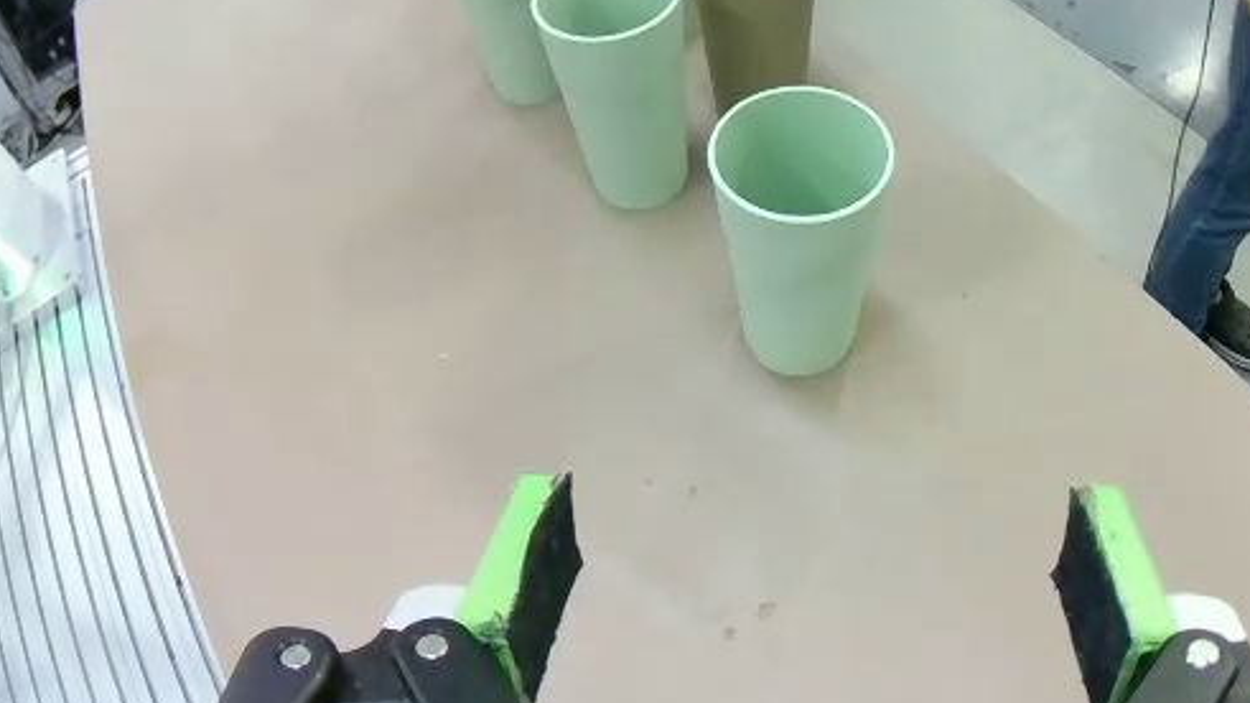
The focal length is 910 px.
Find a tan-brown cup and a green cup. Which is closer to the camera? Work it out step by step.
Tan-brown cup: pixel (754, 47), depth ~ 58.6 cm
Green cup: pixel (800, 156), depth ~ 48.4 cm
Depths: 48.4 < 58.6
Closer to the camera: green cup
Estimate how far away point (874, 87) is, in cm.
68.9
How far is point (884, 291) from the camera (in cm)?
57.4
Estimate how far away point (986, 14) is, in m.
2.195
